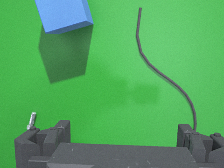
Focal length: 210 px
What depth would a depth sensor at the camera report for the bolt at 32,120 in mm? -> approximately 299 mm
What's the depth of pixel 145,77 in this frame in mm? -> approximately 283 mm
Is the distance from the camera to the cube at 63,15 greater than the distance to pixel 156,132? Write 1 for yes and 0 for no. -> 0
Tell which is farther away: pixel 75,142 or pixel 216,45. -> pixel 75,142
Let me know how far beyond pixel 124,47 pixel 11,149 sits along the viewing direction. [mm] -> approximately 43 mm
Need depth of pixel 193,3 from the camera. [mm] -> approximately 259 mm
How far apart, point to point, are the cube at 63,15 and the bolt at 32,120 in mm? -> approximately 159 mm
